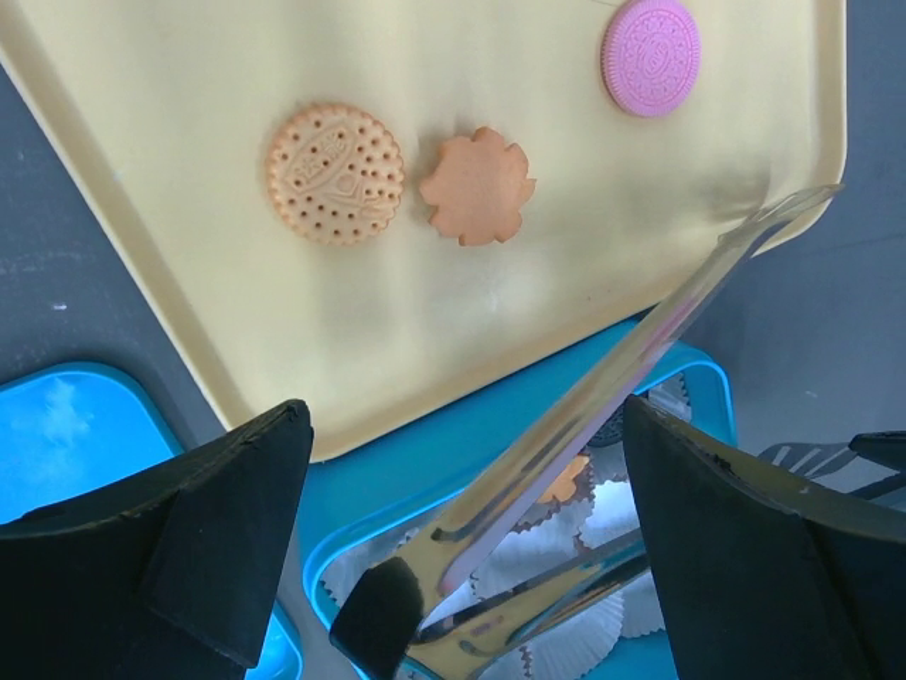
the pink cookie seen at (653, 43) horizontal offset from tool tip ... 7.5cm to the right
end effector tip to the flower-shaped orange cookie seen at (479, 184) distance ... 9.7cm
the round dotted orange cookie seen at (334, 162) along-axis offset from the fingertips ... 8.8cm
